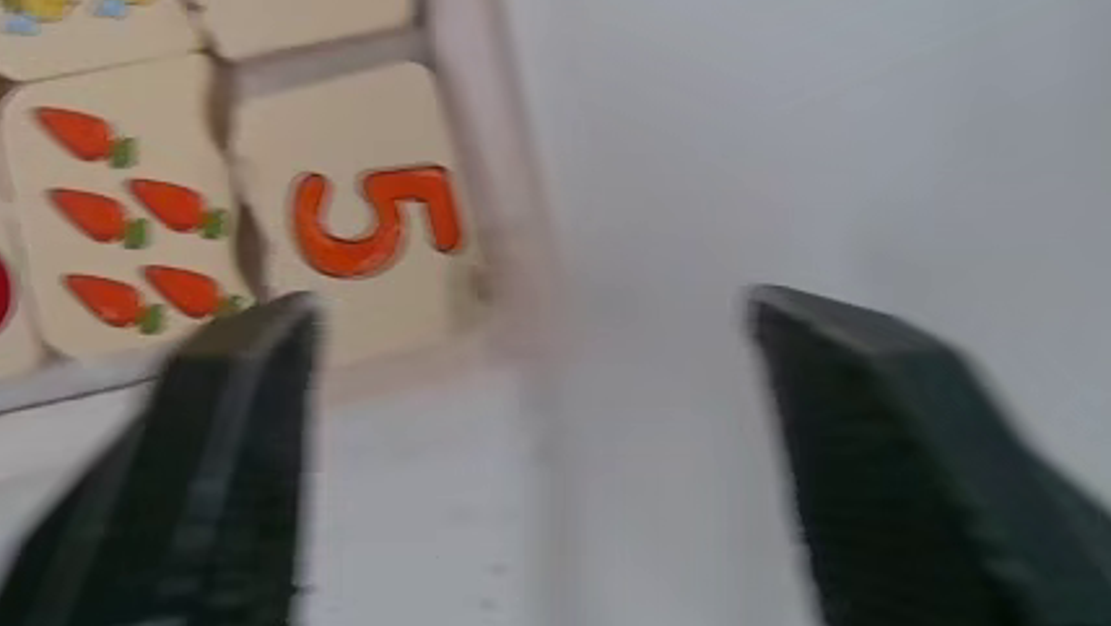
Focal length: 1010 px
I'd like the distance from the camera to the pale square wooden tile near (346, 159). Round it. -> 13 cm
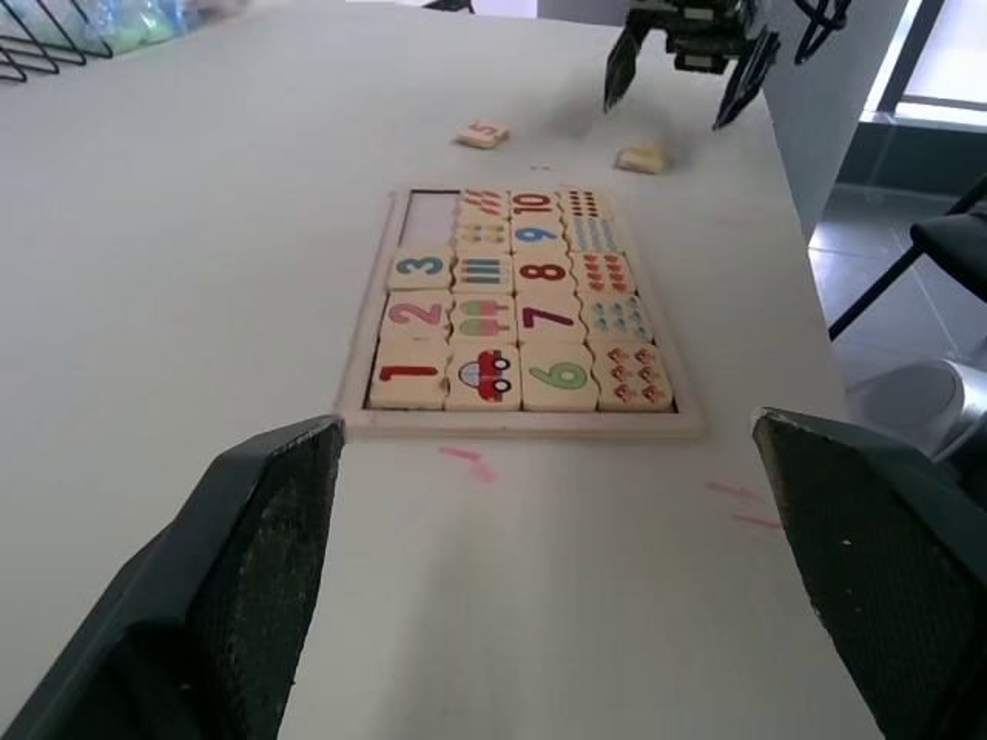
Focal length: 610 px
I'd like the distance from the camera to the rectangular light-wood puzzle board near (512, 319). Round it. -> 26 cm
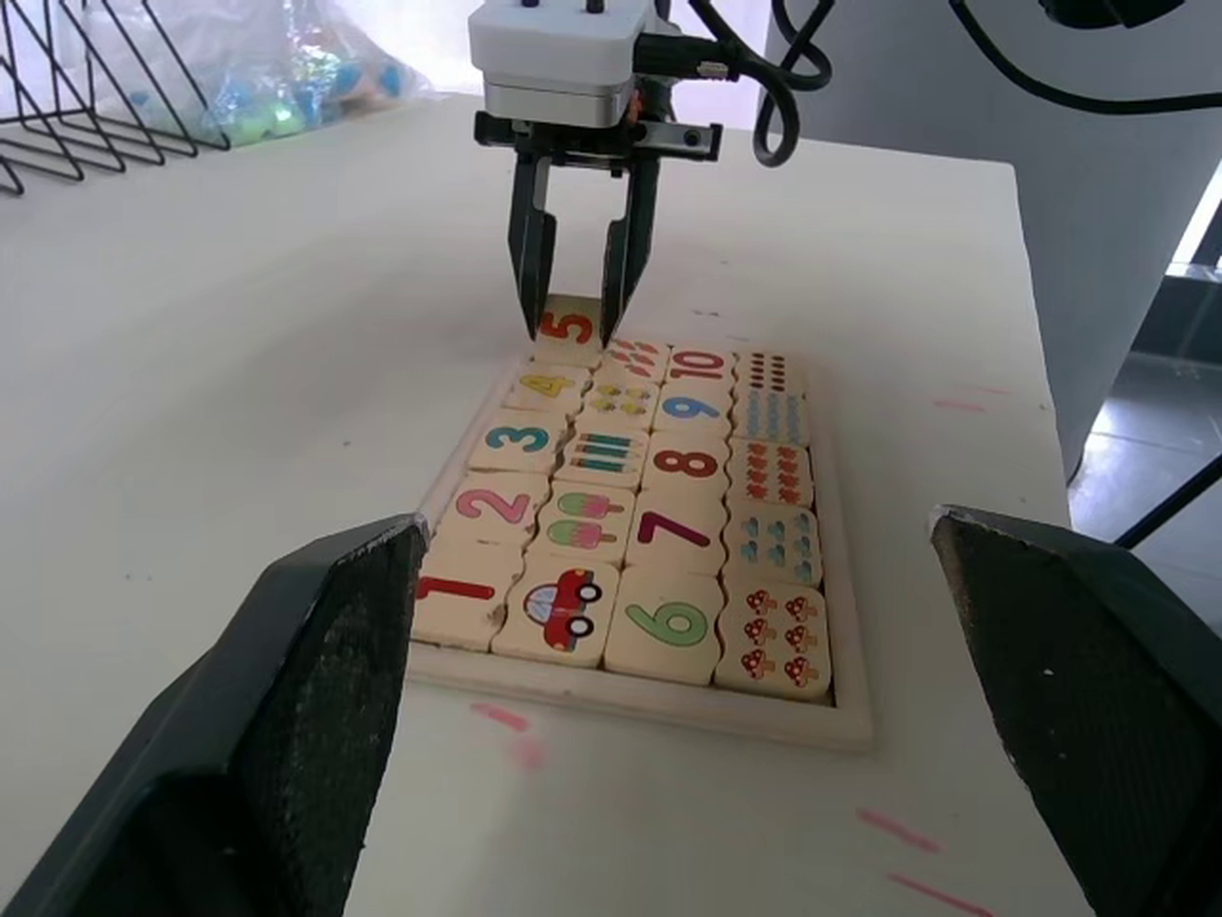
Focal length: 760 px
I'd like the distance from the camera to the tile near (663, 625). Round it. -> 20 cm
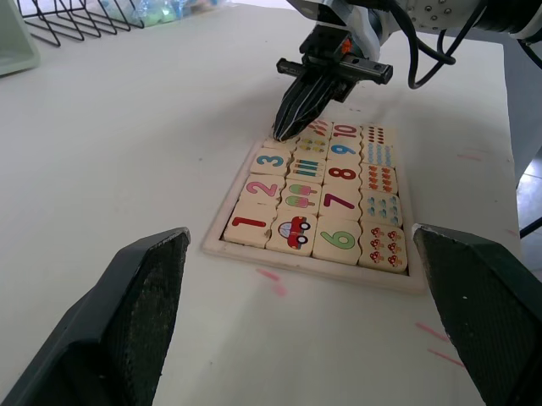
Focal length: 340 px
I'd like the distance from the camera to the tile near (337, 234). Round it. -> 21 cm
